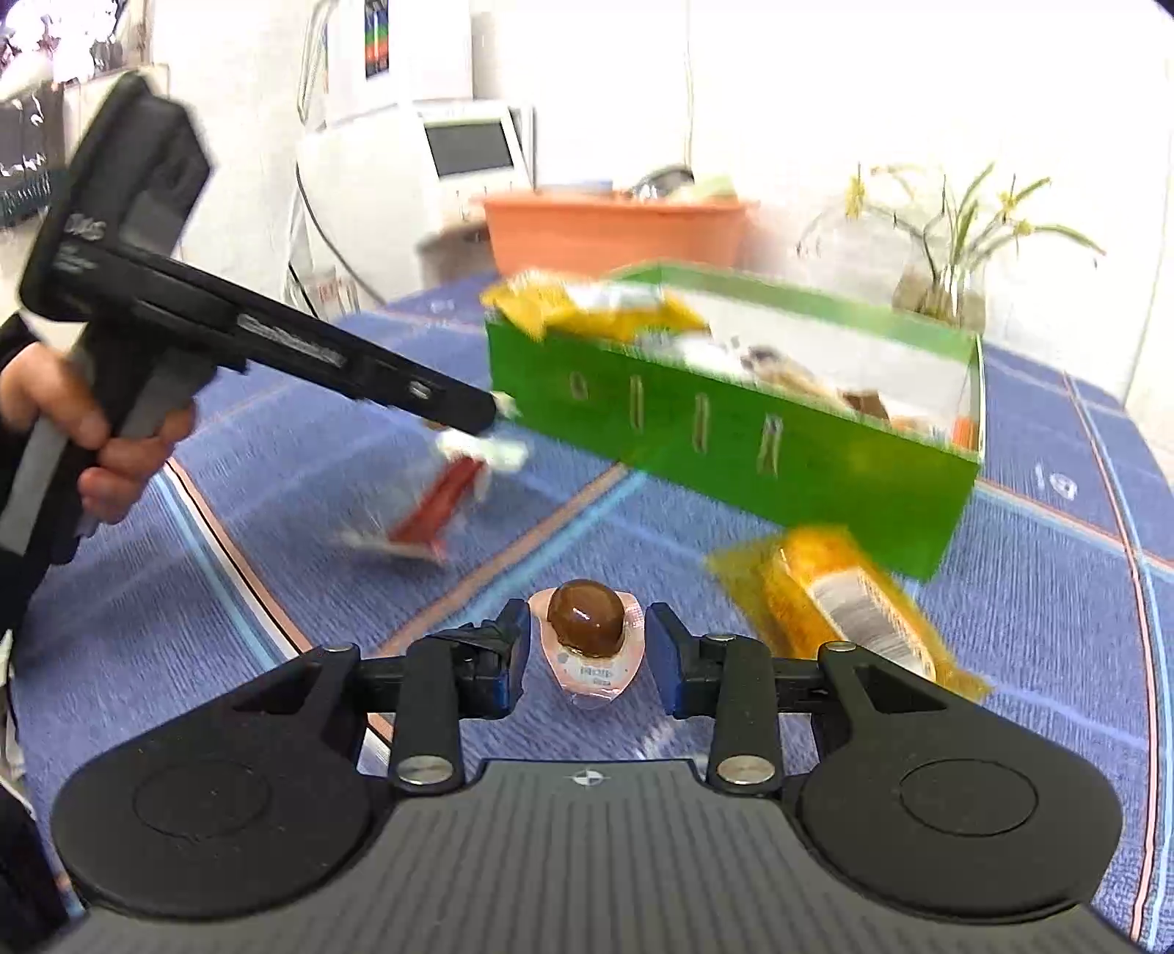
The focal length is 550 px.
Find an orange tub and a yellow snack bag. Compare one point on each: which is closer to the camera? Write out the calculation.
Orange tub: at (580, 233), depth ≈ 54.4 cm
Yellow snack bag: at (536, 303), depth ≈ 26.1 cm
Comparison: 26.1 < 54.4
Closer to the camera: yellow snack bag
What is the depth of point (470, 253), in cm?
83.5
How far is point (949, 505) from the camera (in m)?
0.194
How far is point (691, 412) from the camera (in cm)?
25.6
